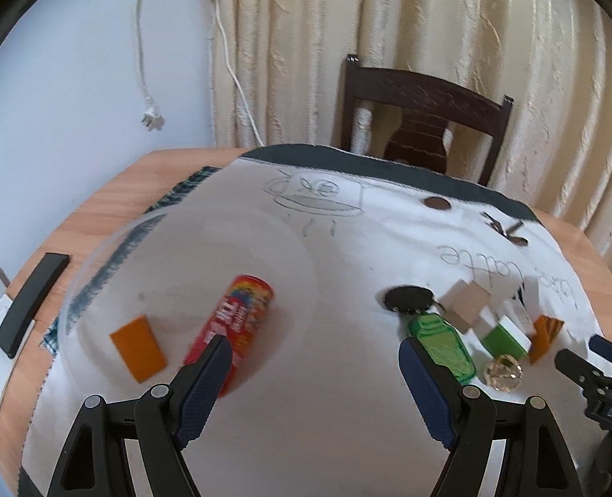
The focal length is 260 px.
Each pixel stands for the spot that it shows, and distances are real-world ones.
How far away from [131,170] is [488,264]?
0.649 metres

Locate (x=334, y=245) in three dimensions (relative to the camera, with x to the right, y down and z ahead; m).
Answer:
(0.029, -0.003, 0.263)

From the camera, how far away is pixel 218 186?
0.343m

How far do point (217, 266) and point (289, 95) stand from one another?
1.828 ft

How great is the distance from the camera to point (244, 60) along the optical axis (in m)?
0.558

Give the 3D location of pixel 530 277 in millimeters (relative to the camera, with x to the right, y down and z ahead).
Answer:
(225, 24, 185)

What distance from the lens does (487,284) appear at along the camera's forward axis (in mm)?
228

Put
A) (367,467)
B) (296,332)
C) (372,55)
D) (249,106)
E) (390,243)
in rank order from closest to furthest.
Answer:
1. (367,467)
2. (296,332)
3. (390,243)
4. (372,55)
5. (249,106)

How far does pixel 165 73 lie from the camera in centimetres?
47.9

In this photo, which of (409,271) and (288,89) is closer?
(409,271)

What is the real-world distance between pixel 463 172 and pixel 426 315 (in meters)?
0.592

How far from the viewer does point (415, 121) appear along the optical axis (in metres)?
0.507

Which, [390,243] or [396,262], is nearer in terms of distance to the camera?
[396,262]

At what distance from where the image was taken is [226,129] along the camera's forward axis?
69.6 centimetres

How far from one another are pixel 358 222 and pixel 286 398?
21.1 centimetres

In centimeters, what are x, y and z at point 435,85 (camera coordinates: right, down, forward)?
(27.9, -36.8, 43.5)

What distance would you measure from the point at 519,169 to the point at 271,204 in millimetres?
736

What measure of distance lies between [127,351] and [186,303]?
69 millimetres

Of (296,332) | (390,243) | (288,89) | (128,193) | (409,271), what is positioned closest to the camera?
(296,332)

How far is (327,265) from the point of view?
23.9 centimetres

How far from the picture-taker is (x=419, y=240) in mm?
277

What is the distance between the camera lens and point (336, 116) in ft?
1.929

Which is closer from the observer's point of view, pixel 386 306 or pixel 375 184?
pixel 386 306
